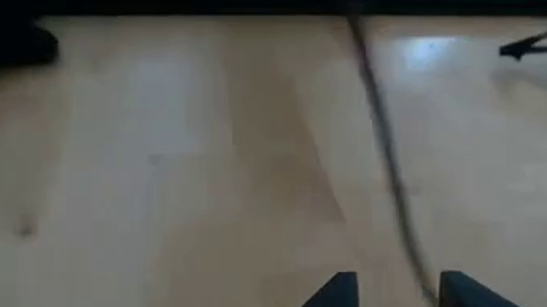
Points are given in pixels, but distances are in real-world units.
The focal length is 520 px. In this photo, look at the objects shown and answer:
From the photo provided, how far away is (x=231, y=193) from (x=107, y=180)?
0.059m

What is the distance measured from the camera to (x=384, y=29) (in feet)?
1.402

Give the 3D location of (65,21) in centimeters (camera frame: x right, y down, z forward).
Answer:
(-14.9, -9.5, 41.4)

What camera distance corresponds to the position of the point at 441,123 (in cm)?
30.7

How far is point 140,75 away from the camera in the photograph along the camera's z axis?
1.137ft

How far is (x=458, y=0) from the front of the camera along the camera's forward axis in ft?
1.504

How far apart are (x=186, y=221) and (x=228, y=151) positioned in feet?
0.185

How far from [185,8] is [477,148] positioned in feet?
0.849

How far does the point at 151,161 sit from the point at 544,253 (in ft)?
0.635

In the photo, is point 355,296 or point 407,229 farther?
point 407,229

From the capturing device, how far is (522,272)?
0.677 feet

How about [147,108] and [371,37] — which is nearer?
[147,108]

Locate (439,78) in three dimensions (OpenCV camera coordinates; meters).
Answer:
(0.117, -0.052, 0.356)

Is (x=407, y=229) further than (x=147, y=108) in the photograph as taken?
No

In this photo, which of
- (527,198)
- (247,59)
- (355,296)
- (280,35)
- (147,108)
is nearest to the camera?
(355,296)

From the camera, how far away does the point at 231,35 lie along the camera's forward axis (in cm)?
40.2

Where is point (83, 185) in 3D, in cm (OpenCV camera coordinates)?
(-8.7, 1.5, 25.4)

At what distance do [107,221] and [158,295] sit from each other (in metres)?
0.050

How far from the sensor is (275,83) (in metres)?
0.342

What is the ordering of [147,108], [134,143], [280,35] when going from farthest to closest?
[280,35]
[147,108]
[134,143]

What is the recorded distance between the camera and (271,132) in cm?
29.5

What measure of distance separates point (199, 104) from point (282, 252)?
13.1 cm

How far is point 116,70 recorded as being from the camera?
35.2 centimetres
